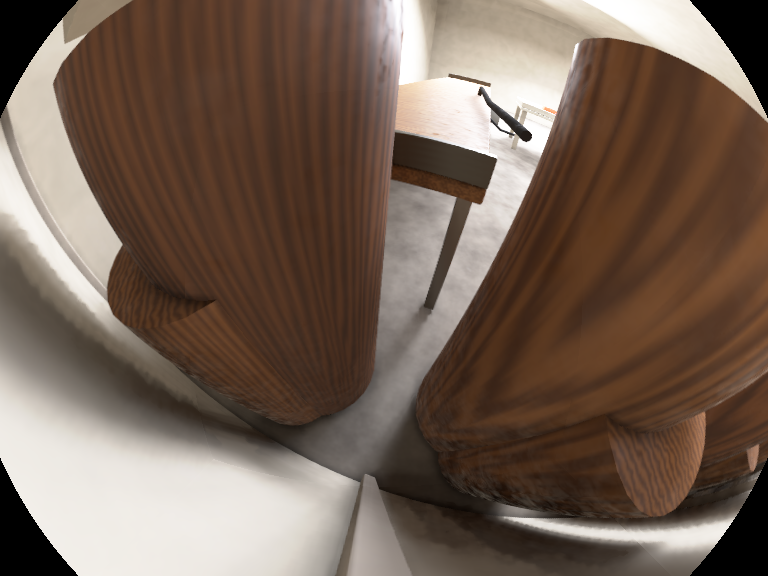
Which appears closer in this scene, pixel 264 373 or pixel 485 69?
pixel 264 373

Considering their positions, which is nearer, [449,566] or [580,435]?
[449,566]

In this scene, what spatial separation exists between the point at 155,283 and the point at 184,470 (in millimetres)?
266

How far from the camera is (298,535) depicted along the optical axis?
0.17 meters

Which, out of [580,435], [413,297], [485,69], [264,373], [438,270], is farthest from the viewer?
[485,69]

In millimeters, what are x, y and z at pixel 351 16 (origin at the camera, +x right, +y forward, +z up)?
(-29, 130, 241)

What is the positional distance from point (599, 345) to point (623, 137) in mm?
213

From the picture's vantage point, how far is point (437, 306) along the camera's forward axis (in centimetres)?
139.9

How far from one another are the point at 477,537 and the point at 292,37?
841 millimetres

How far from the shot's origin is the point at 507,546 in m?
0.28

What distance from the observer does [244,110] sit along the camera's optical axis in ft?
0.47

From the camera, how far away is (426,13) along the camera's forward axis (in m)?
4.00

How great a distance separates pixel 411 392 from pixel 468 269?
891 millimetres

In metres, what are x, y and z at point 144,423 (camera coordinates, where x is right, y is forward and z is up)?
(-0.317, 0.191, -0.179)

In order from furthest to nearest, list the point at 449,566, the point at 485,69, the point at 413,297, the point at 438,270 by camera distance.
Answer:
the point at 485,69 > the point at 413,297 > the point at 438,270 > the point at 449,566

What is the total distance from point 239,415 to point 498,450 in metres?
1.08

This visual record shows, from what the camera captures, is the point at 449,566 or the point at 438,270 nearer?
the point at 449,566

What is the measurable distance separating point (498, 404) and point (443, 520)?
452 millimetres

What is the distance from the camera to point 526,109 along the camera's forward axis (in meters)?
2.78

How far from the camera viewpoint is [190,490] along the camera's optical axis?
5.41 inches

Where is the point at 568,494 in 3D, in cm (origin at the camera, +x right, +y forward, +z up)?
(30.7, 23.8, -34.4)

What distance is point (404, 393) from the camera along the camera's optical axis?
1.09 meters

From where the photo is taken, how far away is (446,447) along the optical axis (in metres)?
0.78
